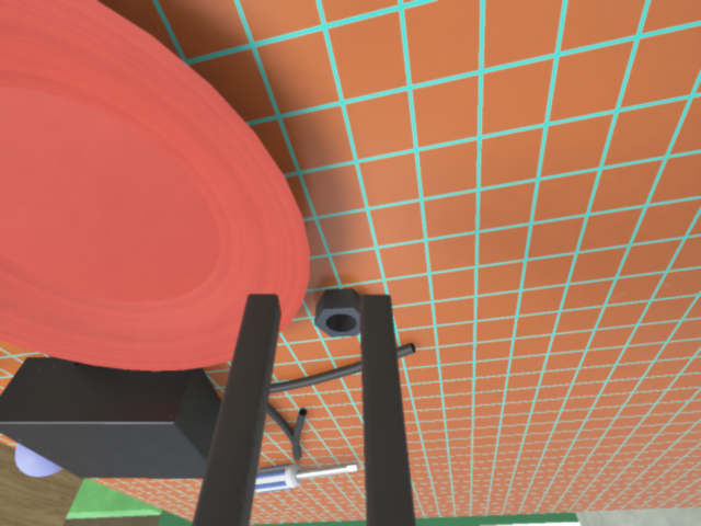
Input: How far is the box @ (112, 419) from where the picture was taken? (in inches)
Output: approximately 8.7 inches
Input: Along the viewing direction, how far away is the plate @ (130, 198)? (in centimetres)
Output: approximately 15.5 centimetres
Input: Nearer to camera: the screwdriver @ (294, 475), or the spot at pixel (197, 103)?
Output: the spot at pixel (197, 103)
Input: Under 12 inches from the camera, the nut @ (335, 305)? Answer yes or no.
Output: yes
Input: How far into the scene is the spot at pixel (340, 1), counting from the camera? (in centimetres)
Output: approximately 10.9 centimetres
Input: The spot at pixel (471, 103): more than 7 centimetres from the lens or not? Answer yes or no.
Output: yes
